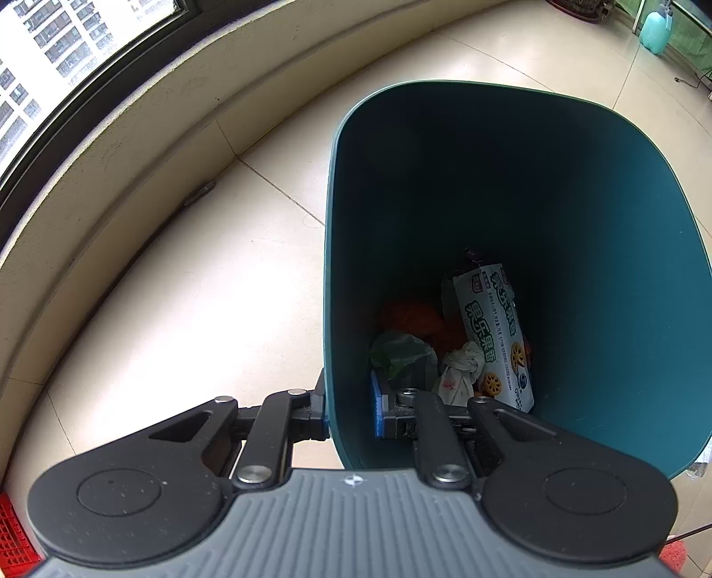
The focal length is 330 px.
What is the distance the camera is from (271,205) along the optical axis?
0.496m

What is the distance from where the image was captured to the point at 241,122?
0.504m

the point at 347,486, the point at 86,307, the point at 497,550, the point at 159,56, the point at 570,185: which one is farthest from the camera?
the point at 86,307

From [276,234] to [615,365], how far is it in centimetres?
46.3

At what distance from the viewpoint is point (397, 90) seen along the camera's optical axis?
0.158 m

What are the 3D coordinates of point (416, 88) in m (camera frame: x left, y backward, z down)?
(-0.032, -0.160, -0.126)

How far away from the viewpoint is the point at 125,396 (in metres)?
0.406

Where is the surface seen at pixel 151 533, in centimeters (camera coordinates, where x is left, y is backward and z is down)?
(3.8, -4.0, 4.0)

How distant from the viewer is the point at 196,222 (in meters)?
0.498

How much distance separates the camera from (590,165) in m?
0.201

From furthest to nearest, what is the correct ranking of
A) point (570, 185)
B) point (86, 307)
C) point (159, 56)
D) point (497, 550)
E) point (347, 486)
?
point (86, 307) → point (159, 56) → point (570, 185) → point (347, 486) → point (497, 550)

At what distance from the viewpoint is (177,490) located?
0.053 metres

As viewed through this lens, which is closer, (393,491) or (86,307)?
(393,491)

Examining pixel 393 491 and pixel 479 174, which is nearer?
pixel 393 491

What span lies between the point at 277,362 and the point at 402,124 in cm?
33.1

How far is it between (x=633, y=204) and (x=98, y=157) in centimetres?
63.6

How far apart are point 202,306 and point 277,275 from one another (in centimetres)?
12.3

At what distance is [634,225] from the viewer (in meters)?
0.194

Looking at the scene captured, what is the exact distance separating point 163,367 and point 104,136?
36.0 centimetres

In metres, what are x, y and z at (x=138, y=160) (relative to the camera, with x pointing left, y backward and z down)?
(0.353, -0.398, -0.231)

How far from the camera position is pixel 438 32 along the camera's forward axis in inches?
25.36

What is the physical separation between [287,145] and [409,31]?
19.05 inches
